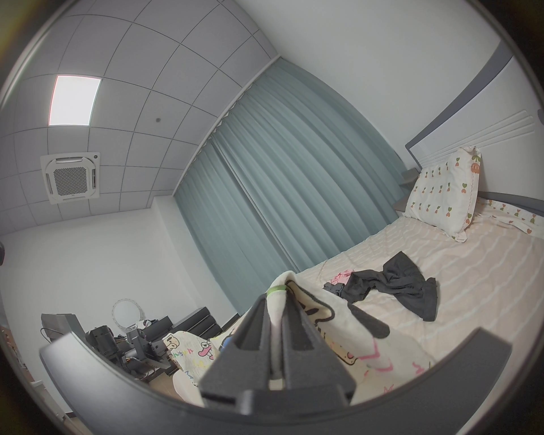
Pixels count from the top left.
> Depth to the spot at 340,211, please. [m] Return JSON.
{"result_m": 1.495}
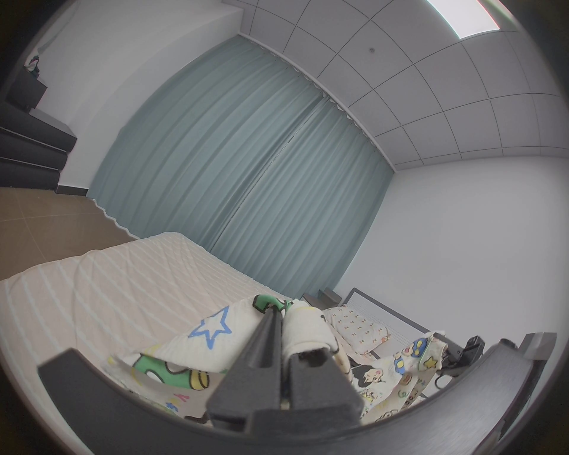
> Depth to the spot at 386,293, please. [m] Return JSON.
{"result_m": 1.357}
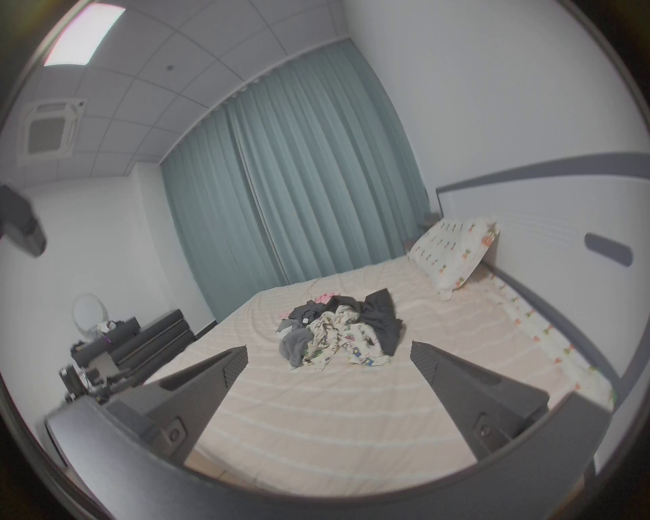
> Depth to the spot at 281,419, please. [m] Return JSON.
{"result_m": 0.386}
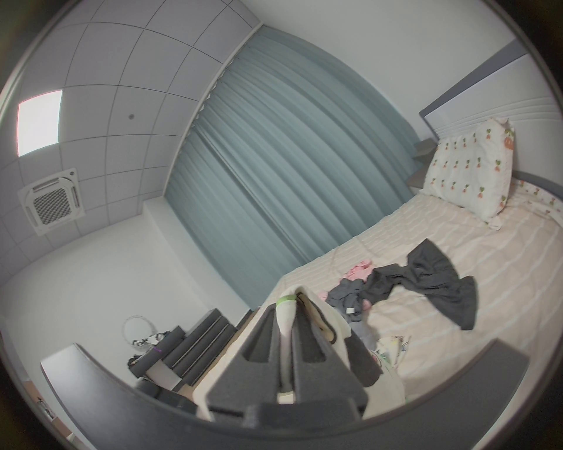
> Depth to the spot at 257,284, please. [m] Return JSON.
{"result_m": 2.322}
